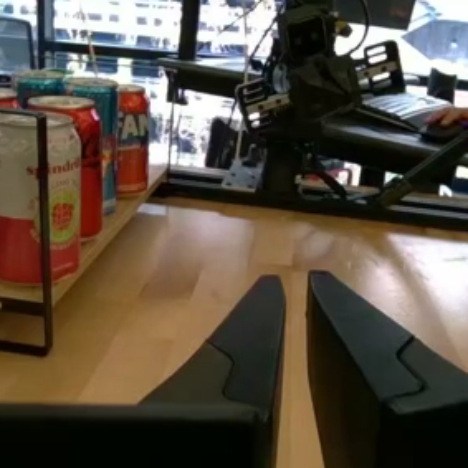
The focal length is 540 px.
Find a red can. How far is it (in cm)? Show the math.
Location: (134, 106)
Opposite edges: (133, 85), (133, 194)
Apparent span = 194 - 85 = 109 px
Actual span ≈ 12.1 cm
Depth = focal length × actual span / apparent span = 540 × 12.1 / 109 = 59.9 cm
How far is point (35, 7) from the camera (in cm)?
321.4
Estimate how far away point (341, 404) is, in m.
0.075
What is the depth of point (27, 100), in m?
0.437
